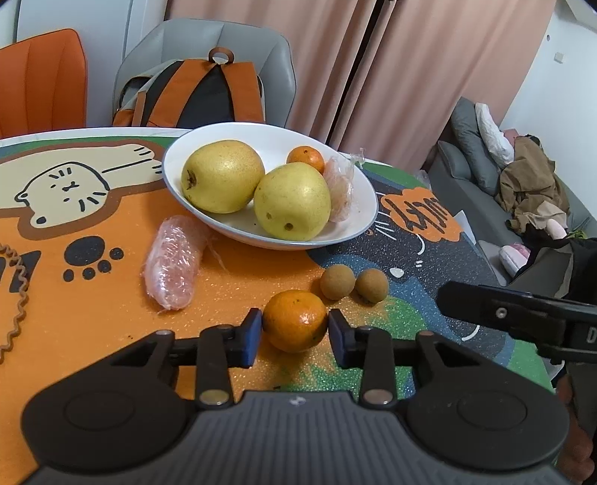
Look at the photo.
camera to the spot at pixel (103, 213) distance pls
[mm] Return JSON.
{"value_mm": 205}
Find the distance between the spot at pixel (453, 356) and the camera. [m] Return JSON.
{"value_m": 0.079}
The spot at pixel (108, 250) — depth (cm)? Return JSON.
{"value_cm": 18.2}
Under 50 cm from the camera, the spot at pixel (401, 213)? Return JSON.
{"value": true}
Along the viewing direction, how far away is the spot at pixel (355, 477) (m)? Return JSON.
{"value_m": 0.036}
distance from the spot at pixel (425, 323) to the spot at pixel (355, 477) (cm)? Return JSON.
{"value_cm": 21.8}
